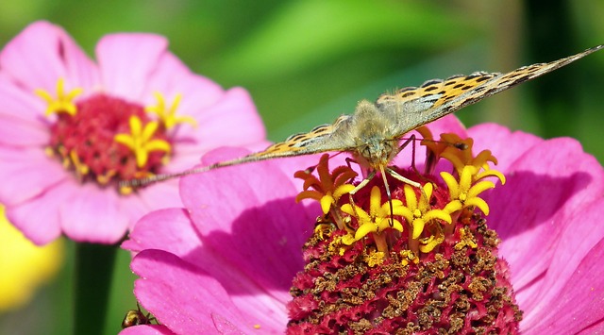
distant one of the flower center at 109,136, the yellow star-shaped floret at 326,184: the flower center
